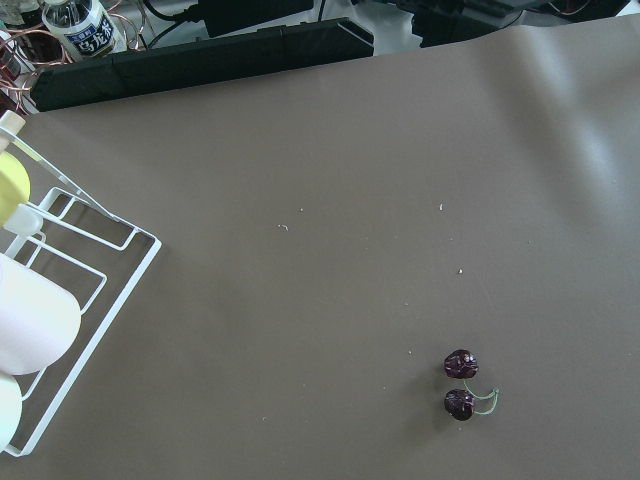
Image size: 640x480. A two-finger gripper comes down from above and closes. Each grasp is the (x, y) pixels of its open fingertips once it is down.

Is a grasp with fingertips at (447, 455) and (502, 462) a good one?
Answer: No

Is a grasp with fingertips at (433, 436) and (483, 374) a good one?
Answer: No

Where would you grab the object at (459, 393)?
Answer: [[434, 405], [476, 402]]

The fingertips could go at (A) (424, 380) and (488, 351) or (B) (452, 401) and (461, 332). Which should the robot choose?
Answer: A

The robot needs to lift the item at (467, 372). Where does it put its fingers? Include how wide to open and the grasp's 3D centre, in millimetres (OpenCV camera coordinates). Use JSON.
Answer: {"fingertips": [[424, 375], [489, 356]], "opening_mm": 64, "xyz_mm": [127, 115, 432]}

